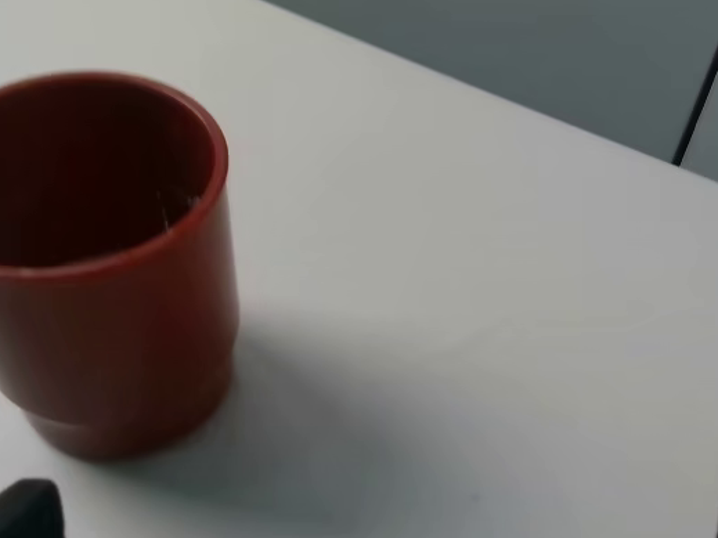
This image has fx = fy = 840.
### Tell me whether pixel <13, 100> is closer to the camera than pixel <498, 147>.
yes

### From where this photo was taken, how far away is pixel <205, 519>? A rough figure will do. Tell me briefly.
25 centimeters from the camera.

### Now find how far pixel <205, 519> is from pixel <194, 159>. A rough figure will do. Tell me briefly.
The distance is about 11 centimeters.

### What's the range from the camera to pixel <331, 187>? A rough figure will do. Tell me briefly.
About 34 centimeters.

